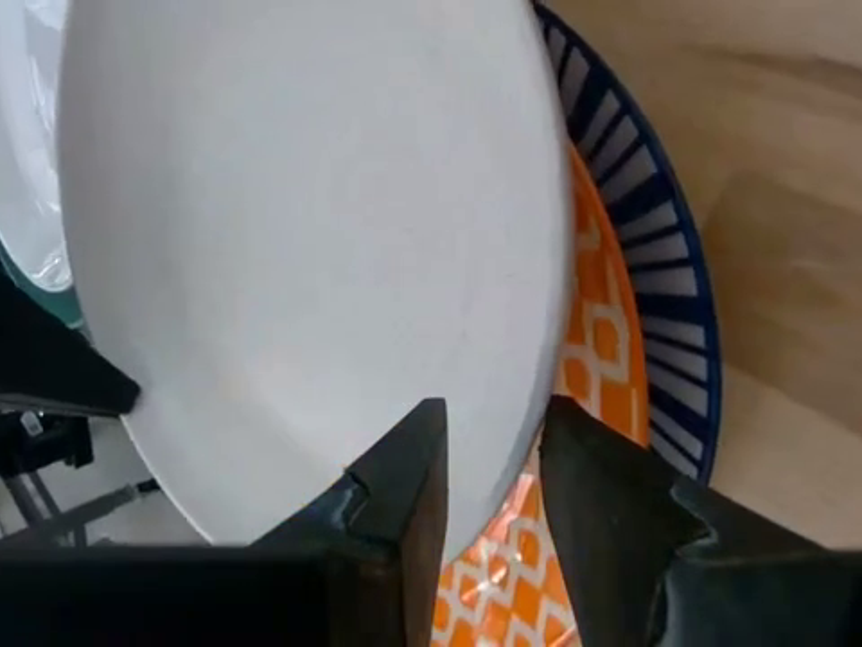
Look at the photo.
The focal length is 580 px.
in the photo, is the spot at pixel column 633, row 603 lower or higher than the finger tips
The spot at pixel column 633, row 603 is lower in the photo.
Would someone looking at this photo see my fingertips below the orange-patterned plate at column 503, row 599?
No.
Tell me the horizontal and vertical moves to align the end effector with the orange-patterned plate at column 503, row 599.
Move 0.7 centimetres to the right and 7.5 centimetres down to align with the orange-patterned plate at column 503, row 599.
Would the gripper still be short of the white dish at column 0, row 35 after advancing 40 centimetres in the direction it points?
no
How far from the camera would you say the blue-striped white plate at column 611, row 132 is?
Roughly 12.5 centimetres.
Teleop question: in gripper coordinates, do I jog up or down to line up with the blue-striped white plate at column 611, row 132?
In gripper coordinates, the vertical direction toward the blue-striped white plate at column 611, row 132 is up.
